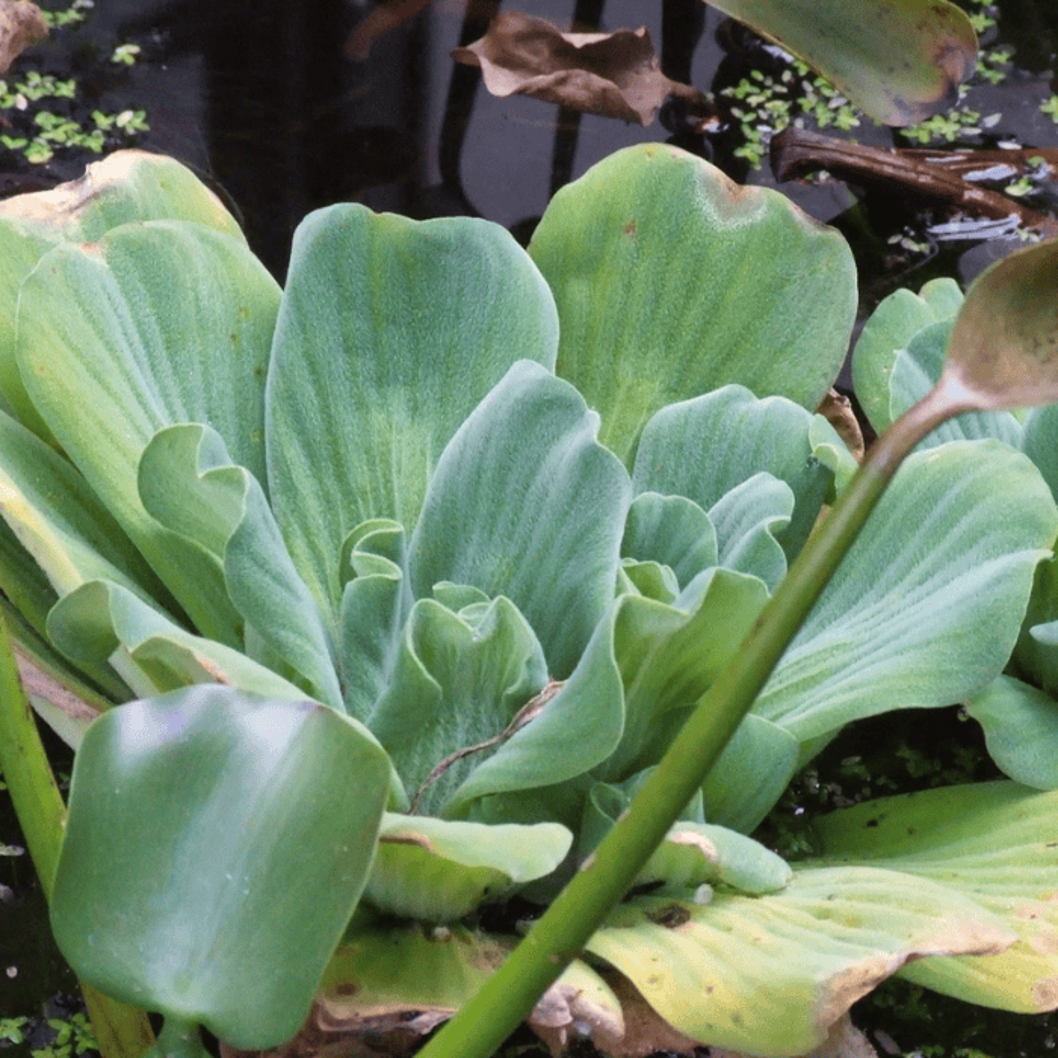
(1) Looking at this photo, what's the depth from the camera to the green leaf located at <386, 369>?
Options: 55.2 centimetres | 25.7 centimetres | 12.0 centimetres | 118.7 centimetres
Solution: 55.2 centimetres
